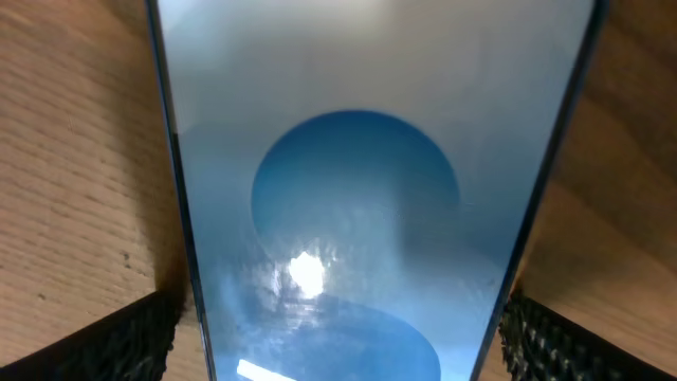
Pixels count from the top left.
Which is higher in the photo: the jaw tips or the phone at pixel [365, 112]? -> The phone at pixel [365, 112]
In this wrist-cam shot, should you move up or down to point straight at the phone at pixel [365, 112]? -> Up
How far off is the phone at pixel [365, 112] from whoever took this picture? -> About 64 mm
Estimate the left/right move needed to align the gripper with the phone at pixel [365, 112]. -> 5 mm right
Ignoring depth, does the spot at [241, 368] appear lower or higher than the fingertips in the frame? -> Lower
